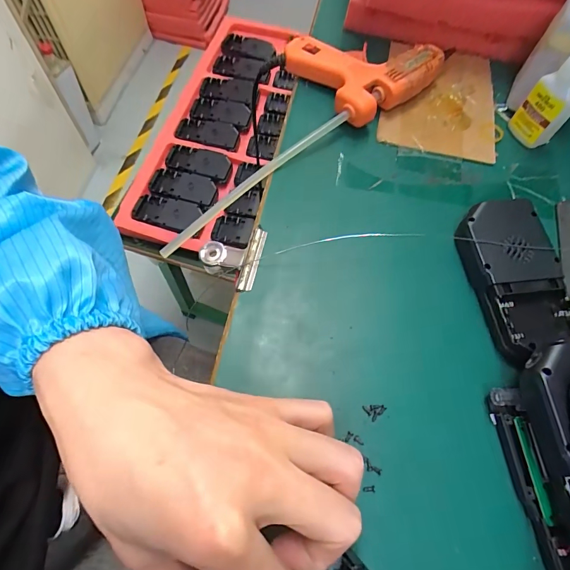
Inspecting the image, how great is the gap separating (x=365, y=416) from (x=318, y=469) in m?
0.069

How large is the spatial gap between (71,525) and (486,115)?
51.1 centimetres

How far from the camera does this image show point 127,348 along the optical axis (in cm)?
19.5

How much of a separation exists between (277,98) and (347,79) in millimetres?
487

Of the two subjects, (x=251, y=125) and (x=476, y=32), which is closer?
(x=476, y=32)

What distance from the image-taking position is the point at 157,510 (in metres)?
0.142

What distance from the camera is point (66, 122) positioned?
1.020 m

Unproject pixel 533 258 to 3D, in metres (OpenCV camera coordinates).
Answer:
(0.171, -0.018, 0.261)

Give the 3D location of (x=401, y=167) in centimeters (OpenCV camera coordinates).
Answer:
(9.8, -9.9, 31.9)

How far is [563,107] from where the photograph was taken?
0.982 feet

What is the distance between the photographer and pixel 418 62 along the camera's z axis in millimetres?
328

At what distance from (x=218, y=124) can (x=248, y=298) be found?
551 mm

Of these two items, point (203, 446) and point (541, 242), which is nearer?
point (203, 446)

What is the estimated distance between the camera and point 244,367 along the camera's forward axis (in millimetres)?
240

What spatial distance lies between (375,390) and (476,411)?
0.208 feet

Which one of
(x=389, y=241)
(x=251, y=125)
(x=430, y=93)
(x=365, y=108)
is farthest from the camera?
(x=251, y=125)

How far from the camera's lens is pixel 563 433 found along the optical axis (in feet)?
0.643

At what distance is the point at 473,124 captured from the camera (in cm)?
33.9

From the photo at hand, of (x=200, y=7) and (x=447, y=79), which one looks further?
(x=200, y=7)

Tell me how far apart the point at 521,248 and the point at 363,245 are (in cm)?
11.1

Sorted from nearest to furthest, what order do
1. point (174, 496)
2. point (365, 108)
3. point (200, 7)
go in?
point (174, 496) → point (365, 108) → point (200, 7)

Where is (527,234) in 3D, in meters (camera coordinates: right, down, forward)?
(0.172, -0.036, 0.268)

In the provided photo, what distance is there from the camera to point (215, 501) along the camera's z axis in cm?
14.1
